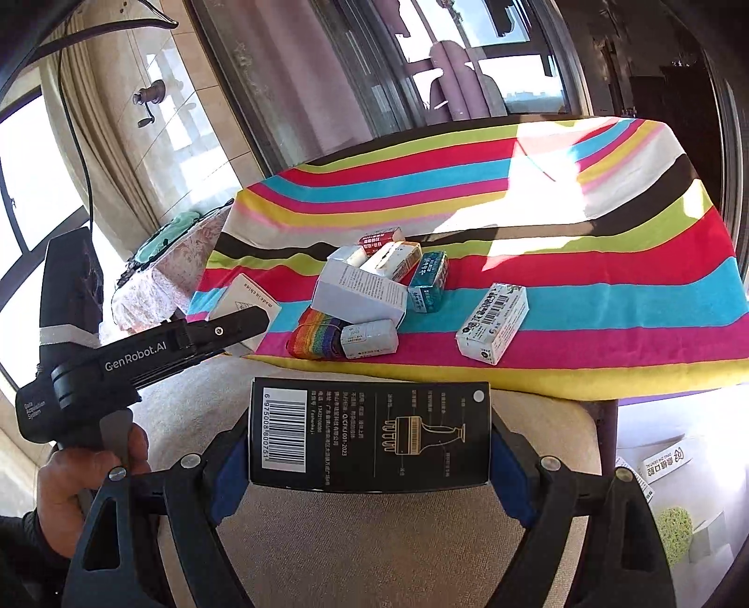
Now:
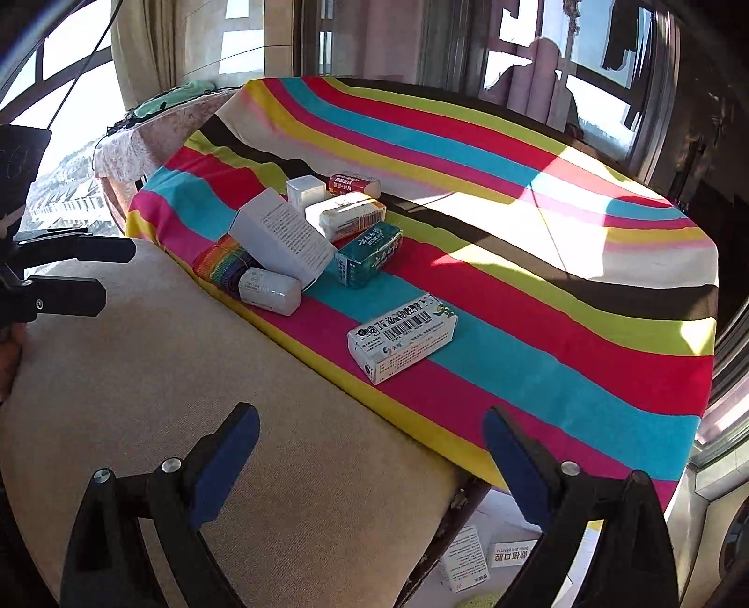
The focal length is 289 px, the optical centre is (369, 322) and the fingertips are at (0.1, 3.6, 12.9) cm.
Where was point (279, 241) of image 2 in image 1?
[362, 294]
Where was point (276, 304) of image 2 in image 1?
[383, 344]
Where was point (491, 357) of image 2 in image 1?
[563, 306]
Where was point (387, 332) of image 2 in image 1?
[484, 320]
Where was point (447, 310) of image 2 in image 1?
[515, 286]
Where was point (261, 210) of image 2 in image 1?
[335, 276]
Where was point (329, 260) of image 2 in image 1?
[406, 295]
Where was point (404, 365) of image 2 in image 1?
[508, 339]
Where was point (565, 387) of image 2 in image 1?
[627, 298]
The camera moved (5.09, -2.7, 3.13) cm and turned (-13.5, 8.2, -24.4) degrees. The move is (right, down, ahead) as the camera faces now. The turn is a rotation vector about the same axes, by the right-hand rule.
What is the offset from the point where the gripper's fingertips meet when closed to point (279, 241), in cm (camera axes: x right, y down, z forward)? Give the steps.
In image 1: (362, 294)
Lens distortion: too large to triangulate
Depth by eye ≈ 20.2 cm
Right of the camera ≈ -6.7 cm
Down from the camera ≈ -6.1 cm
From the fingertips = (right, down, depth) - fingertips = (-6.7, -6.1, 20.2) - (0.1, 3.6, 12.9) = (-6.8, -9.7, 7.3) cm
Between the fingers? no
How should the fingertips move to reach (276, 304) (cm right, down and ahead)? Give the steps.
In image 1: (383, 344)
Lens distortion: small
Without the rotation = (383, 344) rotated by (13.5, -8.2, 24.4) degrees = (347, 272)
Shift in x = 347 - 276 = 71 px
Pixels from centre = 347 - 369 = -22 px
Depth = (focal length · move right - pixels from centre · move ahead) / shift = (289 · 5.09 - (-22) · 3.13) / 71 = (1471.01 - (-68.86)) / 71 = 1539.87 / 71 = 21.7 cm
Right of the camera ≈ -7.3 cm
Down from the camera ≈ -1.4 cm
From the fingertips = (right, down, depth) - fingertips = (-7.3, -1.4, 21.7) - (0.1, 3.6, 12.9) = (-7.4, -5.0, 8.8) cm
Between the fingers? no
